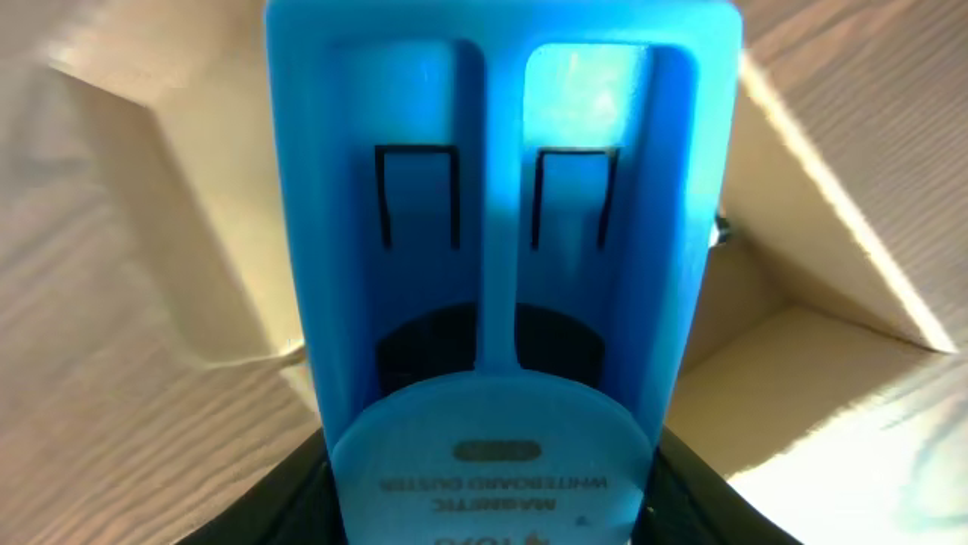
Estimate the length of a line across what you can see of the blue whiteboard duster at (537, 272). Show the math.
Actual size ≈ 5.3 cm
Edge pixels: (294, 272), (702, 272)
Size in pixels = 702 − 294 = 408 px
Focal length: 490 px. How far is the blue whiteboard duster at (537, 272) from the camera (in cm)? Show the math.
Depth = focal length × actual size ÷ size in pixels = 490 × 5.3 ÷ 408 = 6.4 cm
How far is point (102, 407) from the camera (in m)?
0.308
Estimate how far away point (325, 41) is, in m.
0.056
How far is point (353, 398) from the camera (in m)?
0.071
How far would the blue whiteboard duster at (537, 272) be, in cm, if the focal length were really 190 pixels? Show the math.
Depth = focal length × actual size ÷ size in pixels = 190 × 5.3 ÷ 408 = 2.5 cm
